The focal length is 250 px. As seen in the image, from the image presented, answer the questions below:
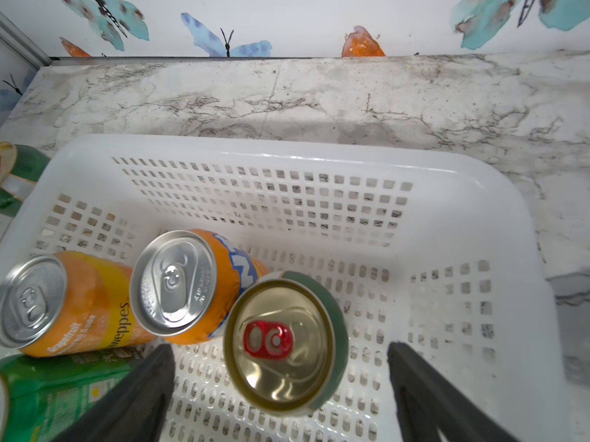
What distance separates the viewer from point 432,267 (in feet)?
0.617

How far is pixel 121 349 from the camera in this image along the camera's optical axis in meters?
0.208

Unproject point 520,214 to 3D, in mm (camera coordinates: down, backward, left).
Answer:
(-3, -135, -113)

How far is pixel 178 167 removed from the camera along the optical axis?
0.654ft

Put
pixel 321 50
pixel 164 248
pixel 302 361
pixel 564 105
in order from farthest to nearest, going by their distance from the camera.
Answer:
pixel 321 50 > pixel 564 105 > pixel 164 248 > pixel 302 361

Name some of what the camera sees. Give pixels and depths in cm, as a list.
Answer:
- basket (263,153): 17.1 cm
- gold-topped dark green can (281,382): 11.1 cm
- bright green can (34,397): 13.2 cm
- orange cans (172,283): 13.1 cm

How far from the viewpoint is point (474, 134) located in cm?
26.6

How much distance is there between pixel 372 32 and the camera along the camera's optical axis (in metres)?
0.310

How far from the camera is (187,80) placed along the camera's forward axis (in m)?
0.363

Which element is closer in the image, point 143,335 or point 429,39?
point 143,335

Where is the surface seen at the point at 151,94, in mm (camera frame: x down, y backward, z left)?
(-184, -367, 225)

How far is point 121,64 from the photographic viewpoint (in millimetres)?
405

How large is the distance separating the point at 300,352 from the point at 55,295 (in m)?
0.152

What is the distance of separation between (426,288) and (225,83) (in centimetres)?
34.2

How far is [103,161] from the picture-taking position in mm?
204

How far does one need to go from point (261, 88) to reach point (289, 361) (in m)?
0.320

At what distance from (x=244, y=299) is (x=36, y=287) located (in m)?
0.138

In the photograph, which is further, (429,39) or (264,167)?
(429,39)
